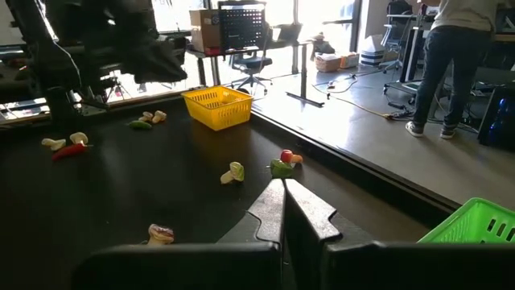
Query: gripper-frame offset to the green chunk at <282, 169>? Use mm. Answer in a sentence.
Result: In the gripper's own frame, the offset from the fingertips to the green chunk at <282, 169> is 17 millimetres right, 111 millimetres down and 250 millimetres forward.
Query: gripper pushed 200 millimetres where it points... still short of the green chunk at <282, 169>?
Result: Yes.
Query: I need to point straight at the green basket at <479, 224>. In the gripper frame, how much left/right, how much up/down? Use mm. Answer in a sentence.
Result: To center the green basket at <479, 224> on the tool axis, the gripper moves 198 millimetres right and 101 millimetres down.
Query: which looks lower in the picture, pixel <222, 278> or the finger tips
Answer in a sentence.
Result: Pixel <222, 278> is lower in the picture.
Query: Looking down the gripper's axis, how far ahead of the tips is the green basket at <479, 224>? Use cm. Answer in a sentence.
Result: The gripper's remaining advance to be level with the green basket at <479, 224> is 10.9 centimetres.
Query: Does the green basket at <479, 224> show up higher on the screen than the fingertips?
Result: No.
